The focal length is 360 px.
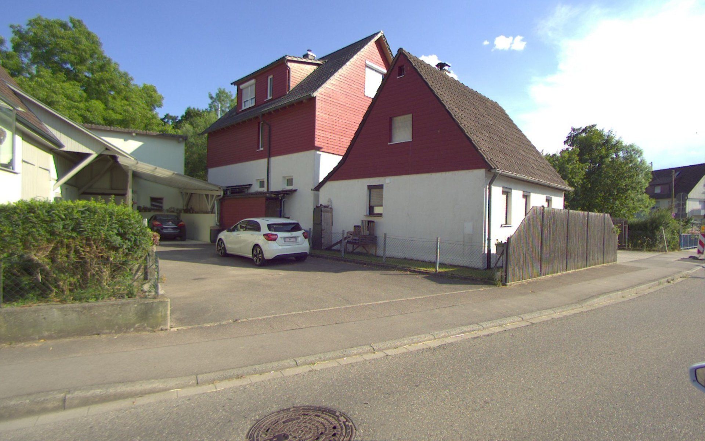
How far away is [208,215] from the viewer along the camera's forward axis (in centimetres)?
1917

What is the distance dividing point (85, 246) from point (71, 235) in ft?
0.80

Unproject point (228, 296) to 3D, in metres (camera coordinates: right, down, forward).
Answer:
(-2.72, 1.51, 7.79)

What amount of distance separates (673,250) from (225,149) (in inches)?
1054

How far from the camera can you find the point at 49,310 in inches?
179

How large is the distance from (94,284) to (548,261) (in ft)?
33.9

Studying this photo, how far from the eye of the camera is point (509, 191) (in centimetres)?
1173

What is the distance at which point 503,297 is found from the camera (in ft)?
25.4

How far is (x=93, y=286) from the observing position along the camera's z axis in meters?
4.74

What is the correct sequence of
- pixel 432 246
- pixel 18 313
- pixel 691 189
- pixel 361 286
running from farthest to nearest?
pixel 691 189, pixel 432 246, pixel 361 286, pixel 18 313

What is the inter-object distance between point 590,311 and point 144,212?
74.3ft

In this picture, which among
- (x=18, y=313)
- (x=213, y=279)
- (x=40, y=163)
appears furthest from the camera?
(x=40, y=163)

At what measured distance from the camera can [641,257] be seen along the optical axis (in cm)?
1700

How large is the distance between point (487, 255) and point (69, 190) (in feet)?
68.9

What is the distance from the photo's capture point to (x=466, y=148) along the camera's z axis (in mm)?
10546

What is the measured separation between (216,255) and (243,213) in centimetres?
400

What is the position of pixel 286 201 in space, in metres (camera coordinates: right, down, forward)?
(-3.23, -0.98, 17.06)

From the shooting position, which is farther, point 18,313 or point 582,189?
point 582,189

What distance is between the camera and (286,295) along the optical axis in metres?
7.94

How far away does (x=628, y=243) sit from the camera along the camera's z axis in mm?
25320

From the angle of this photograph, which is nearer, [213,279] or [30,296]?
[30,296]

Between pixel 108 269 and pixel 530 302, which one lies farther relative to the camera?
pixel 530 302

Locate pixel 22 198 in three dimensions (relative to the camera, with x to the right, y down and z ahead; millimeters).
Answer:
(-11841, -846, 12872)
